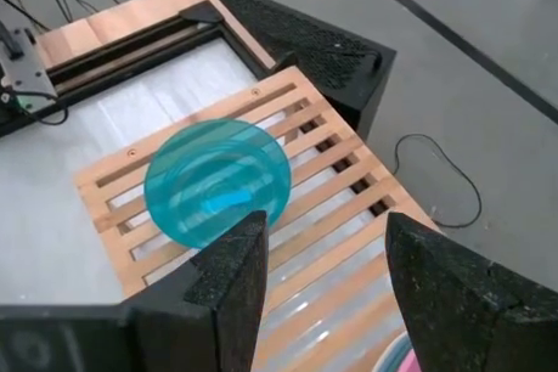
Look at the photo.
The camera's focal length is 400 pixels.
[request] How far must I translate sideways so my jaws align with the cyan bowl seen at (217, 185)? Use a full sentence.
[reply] The lateral offset of the cyan bowl from the gripper fingertips is 7.5 centimeters to the left.
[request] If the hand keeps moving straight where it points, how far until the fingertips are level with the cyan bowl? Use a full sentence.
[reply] Looking down the gripper's axis, the fingertips are behind the cyan bowl by 21.4 centimeters.
